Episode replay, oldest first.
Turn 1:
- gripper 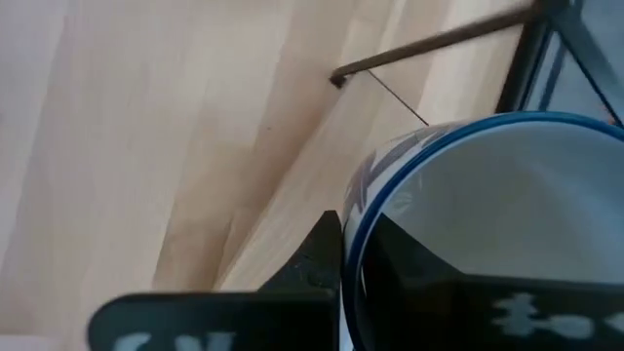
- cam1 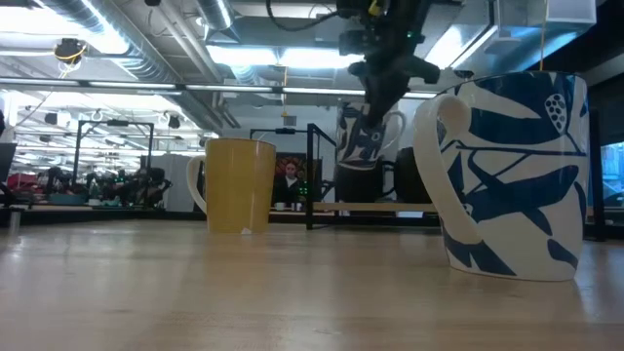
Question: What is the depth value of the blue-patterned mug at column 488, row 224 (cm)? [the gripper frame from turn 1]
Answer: 12.3

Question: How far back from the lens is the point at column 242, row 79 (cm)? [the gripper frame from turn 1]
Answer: 24.3

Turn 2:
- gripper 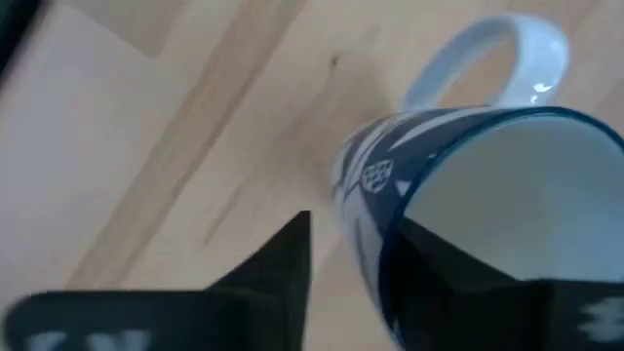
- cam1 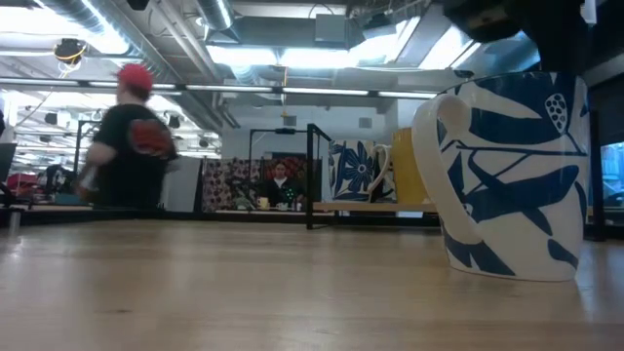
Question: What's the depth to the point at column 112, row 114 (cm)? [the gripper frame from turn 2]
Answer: 15.5

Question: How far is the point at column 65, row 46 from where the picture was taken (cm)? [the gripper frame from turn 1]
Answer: 20.0

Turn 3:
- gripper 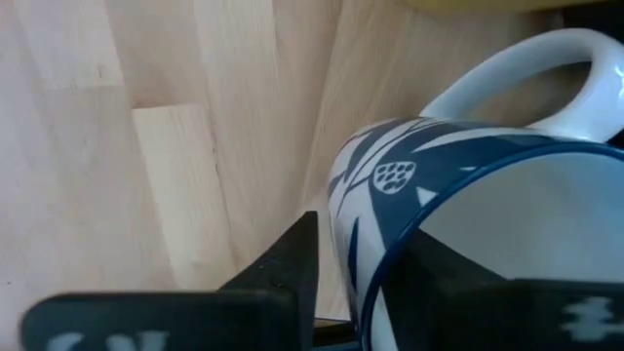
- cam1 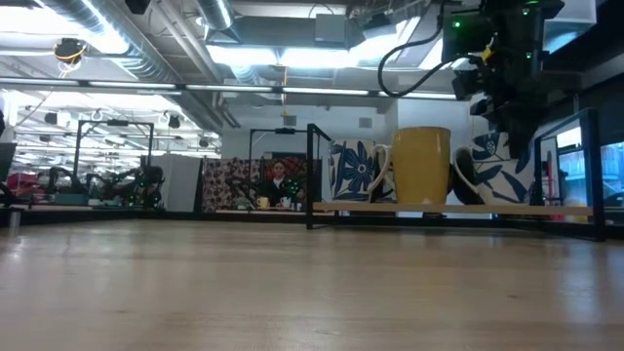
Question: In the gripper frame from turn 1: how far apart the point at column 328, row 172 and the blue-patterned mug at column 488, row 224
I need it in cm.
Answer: 12.8

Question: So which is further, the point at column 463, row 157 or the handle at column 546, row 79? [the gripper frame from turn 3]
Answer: handle at column 546, row 79

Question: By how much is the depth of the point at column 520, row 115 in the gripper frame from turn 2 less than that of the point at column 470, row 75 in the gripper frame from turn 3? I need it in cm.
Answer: 8.1

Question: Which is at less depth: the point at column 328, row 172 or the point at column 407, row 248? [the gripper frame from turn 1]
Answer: point at column 407, row 248

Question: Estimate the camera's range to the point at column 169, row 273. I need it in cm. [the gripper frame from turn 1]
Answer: 24.7

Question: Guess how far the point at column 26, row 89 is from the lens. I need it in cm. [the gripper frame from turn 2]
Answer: 14.6

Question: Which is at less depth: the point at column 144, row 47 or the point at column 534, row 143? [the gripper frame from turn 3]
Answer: point at column 534, row 143

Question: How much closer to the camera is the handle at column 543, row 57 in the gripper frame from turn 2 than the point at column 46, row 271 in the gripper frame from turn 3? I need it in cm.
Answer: 12.4

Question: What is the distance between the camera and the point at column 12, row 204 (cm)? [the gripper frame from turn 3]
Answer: 19.8

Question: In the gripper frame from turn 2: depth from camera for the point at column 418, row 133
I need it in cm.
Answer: 9.6

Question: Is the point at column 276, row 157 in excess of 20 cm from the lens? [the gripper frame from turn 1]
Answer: Yes.

